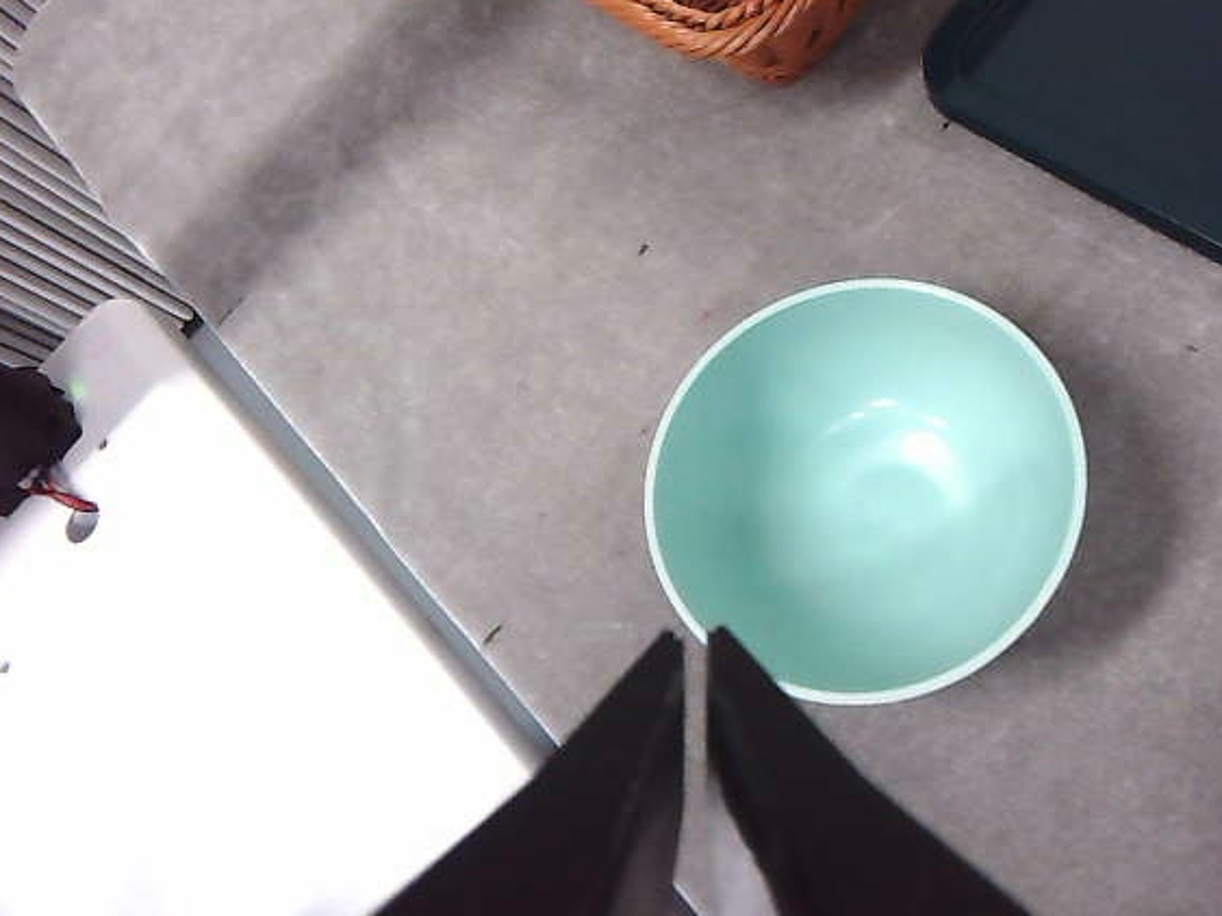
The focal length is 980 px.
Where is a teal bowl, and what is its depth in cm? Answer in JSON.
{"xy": [869, 482], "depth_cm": 31.7}
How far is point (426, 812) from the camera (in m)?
0.33
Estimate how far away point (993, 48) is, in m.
0.35
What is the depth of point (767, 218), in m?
0.37
